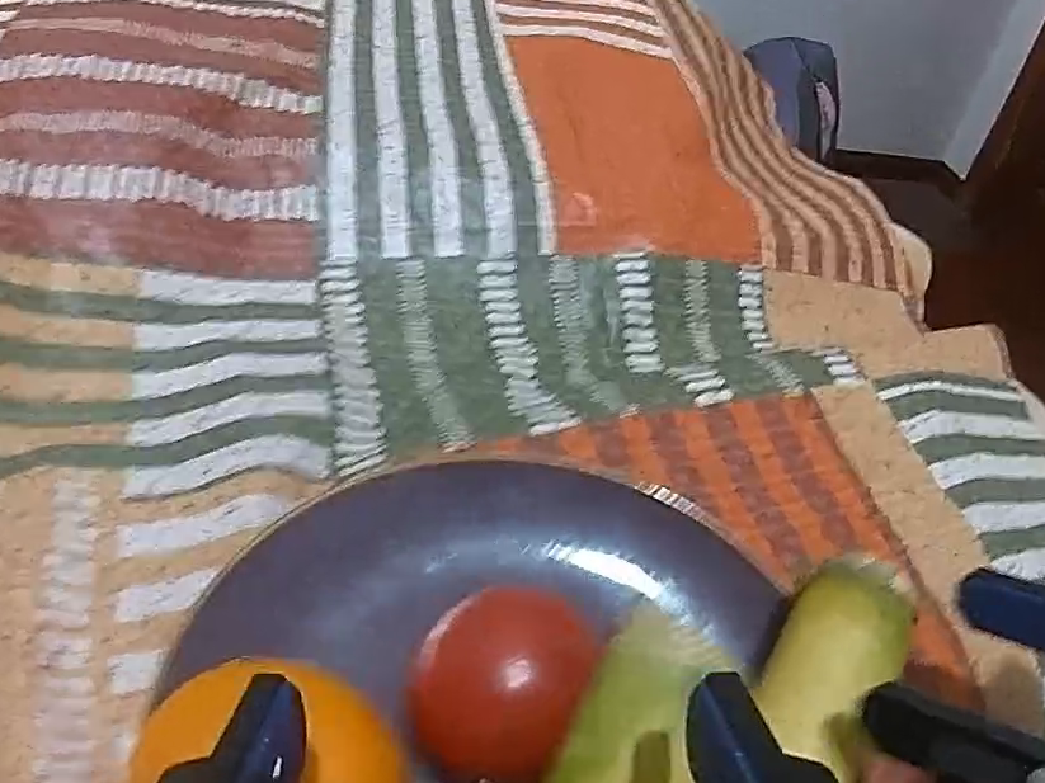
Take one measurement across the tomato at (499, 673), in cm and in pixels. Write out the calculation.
Real span ≈ 5.0 cm
Endpoints: (451, 780), (538, 589)
Span in the image = sqrt((538 - 451)^2 + (780 - 589)^2) = 210 px
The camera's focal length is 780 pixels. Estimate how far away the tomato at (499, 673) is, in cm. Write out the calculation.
Distance = focal length * real span / span in the image = 780 * 5.0 / 210 = 18.6 cm
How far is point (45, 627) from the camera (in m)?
0.20
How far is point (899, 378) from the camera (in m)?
0.31
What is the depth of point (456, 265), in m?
0.34
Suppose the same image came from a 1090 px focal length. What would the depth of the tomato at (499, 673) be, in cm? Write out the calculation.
Distance = focal length * real span / span in the image = 1090 * 5.0 / 210 = 26.0 cm
